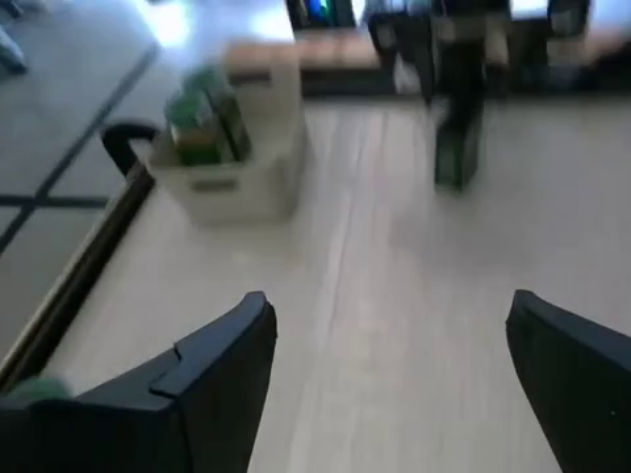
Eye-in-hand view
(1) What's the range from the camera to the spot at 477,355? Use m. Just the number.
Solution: 0.317
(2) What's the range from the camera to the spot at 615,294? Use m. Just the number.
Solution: 0.322
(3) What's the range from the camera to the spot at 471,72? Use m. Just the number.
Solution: 0.382
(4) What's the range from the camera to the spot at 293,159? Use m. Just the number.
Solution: 0.438
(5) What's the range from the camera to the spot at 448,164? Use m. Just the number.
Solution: 0.402
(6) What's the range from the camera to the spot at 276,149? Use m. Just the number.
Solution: 0.509
